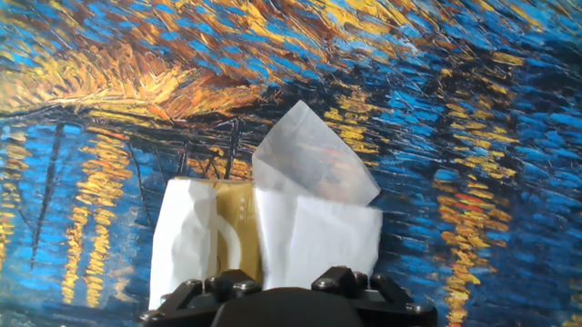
camera range to the spot at pixel [285, 224] (mm):
387
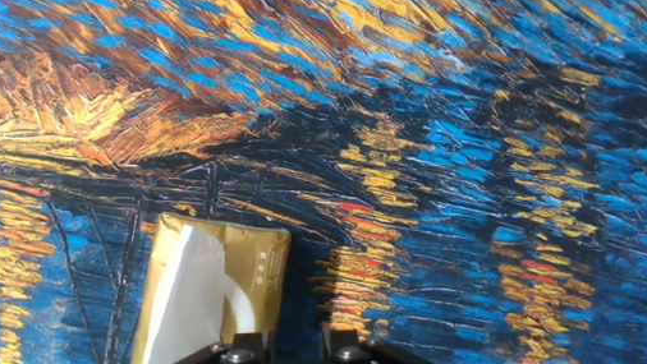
camera range to the spot at pixel [531, 125] (mm):
426
